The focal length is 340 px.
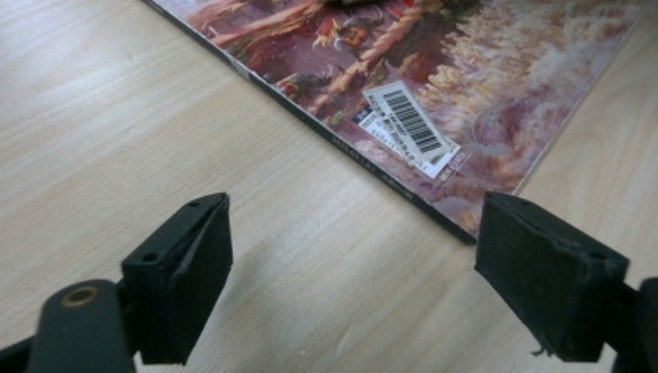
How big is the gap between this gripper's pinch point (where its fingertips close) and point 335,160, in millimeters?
30

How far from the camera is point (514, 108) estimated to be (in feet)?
0.47

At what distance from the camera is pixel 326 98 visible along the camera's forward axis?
14.4cm

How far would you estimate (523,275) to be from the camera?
2.95 inches

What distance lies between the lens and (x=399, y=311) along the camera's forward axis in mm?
110

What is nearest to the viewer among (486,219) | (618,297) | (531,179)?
(618,297)

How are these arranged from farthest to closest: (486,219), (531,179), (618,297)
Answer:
(531,179), (486,219), (618,297)

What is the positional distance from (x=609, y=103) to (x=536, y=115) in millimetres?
44

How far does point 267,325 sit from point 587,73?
17.8cm

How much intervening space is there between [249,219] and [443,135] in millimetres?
84

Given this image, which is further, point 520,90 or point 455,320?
point 520,90

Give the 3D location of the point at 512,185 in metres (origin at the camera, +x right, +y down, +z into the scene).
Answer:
(0.071, 0.000, 0.128)

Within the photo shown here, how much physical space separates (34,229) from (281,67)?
0.371ft

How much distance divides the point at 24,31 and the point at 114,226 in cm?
12.5

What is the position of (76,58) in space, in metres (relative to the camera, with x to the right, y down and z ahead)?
(-0.119, -0.060, 0.158)

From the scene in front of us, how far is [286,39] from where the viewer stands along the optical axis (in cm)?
16.0

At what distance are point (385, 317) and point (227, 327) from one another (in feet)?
0.17

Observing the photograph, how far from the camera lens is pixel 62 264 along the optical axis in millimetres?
113

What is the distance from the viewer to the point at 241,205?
4.95 inches

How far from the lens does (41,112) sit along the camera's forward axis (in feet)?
0.47

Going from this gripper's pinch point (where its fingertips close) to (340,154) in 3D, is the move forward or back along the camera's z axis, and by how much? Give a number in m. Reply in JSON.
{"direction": "forward", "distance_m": 0.025}

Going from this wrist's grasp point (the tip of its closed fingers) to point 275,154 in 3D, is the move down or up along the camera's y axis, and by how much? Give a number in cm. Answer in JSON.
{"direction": "up", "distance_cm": 1.9}

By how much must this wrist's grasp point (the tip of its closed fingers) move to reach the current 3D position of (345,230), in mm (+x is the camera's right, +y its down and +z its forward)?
(-4, 10, 10)

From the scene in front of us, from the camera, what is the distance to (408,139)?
0.445ft

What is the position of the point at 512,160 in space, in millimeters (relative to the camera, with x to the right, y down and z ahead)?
(73, -10, 132)

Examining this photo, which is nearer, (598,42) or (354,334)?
(354,334)
